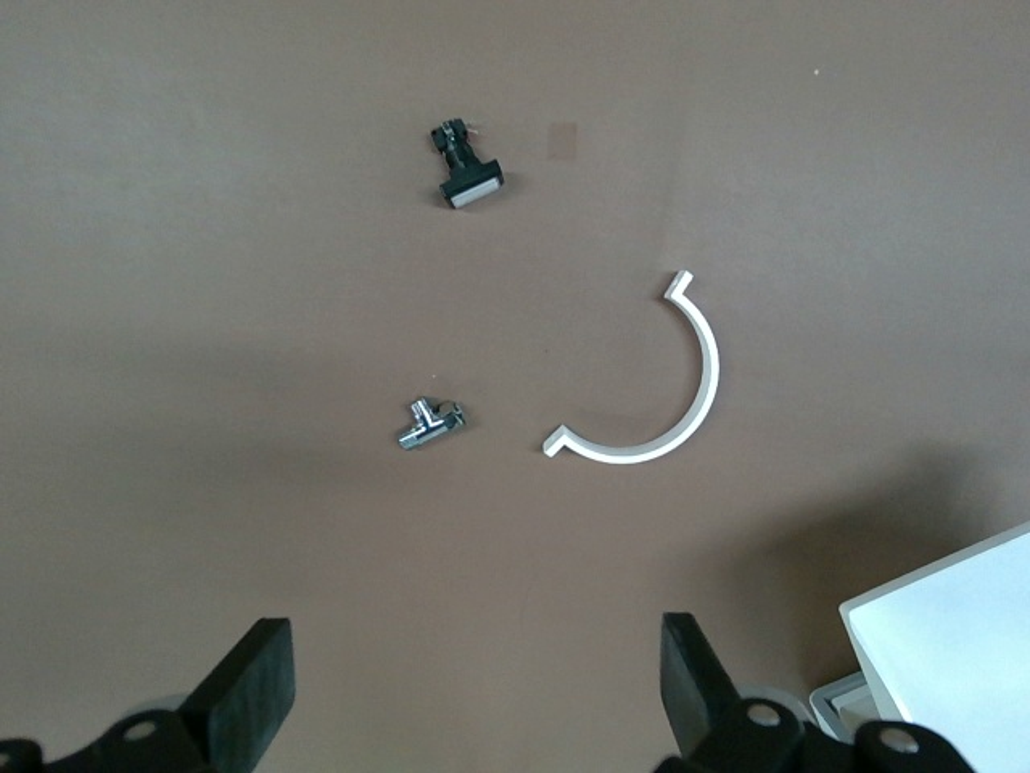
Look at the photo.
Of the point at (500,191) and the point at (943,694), the point at (943,694) is higher.
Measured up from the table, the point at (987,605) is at 15.1 centimeters.
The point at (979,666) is 15.3 centimeters above the table.
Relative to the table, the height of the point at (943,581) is 15.0 centimeters.
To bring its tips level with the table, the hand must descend 38.8 centimeters.
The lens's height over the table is 53.8 centimeters.
